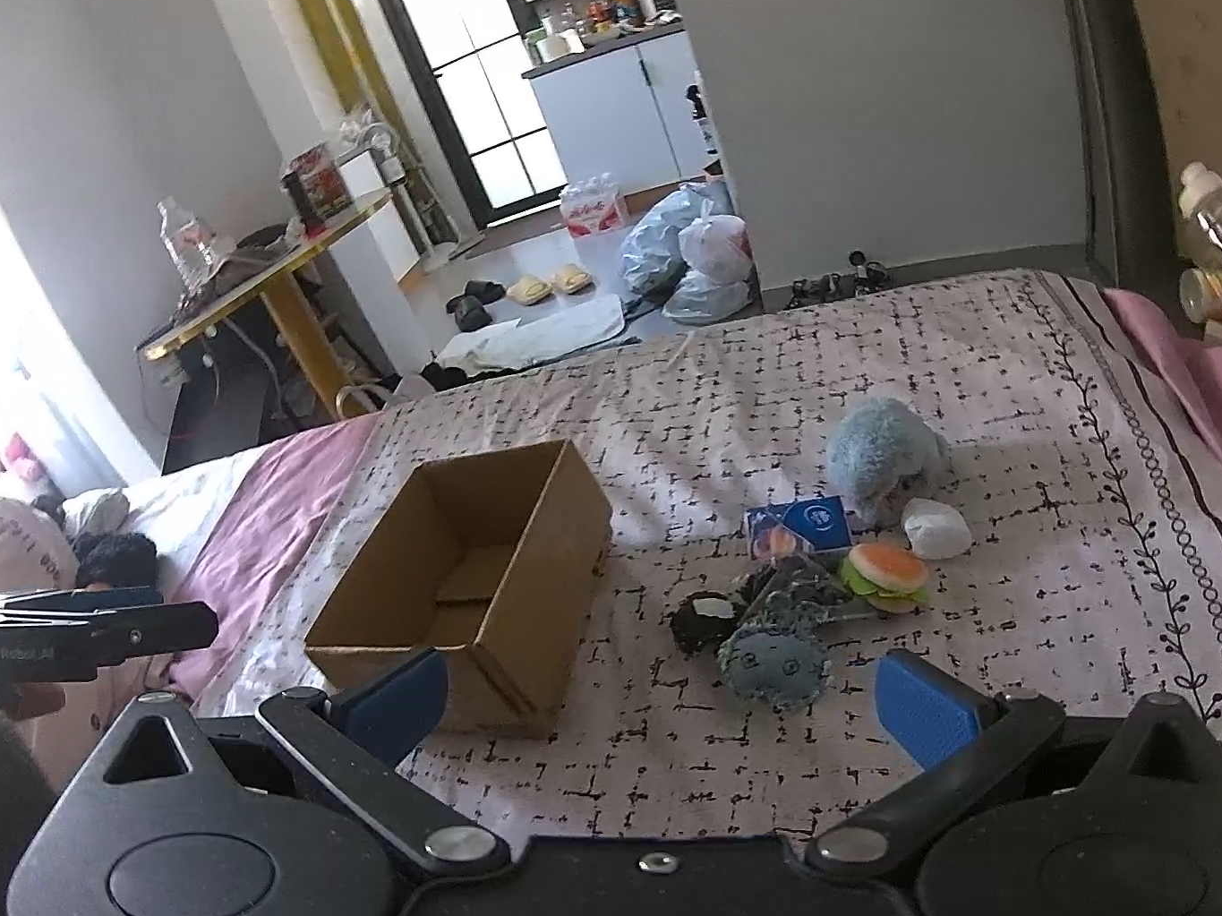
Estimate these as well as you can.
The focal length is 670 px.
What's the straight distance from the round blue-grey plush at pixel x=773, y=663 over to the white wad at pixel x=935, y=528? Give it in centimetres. 15.1 cm
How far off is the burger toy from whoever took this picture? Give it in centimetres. 39.4 cm
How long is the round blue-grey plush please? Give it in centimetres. 6.6 cm
